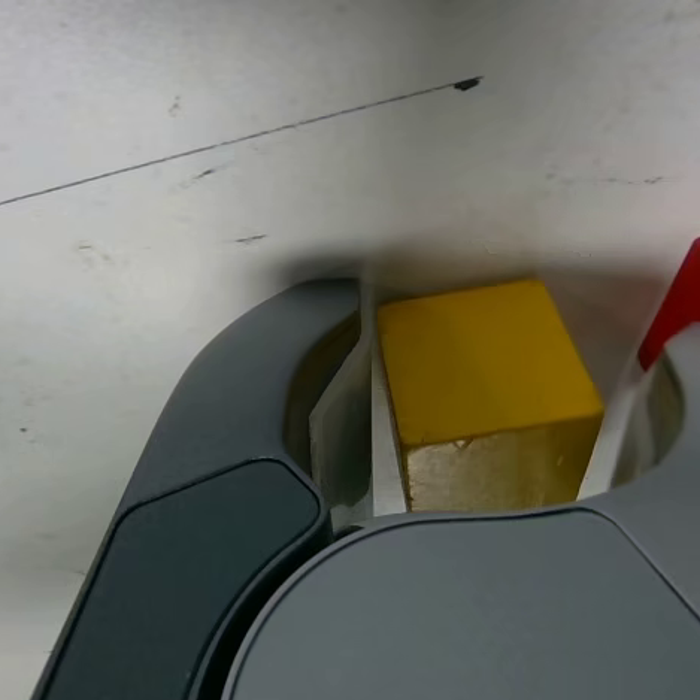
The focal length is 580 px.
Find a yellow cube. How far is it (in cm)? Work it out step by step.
Position in the image: (485, 358)
Edges: (393, 415), (593, 382)
Size in the image = sqrt((593 - 393)^2 + (415 - 382)^2) = 203 px
Actual size ≈ 3.8 cm
Depth = focal length * actual size / size in the image = 580 * 3.8 / 203 = 10.9 cm
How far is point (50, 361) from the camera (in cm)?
13.3
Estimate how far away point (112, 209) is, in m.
0.109
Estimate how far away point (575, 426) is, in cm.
10.7
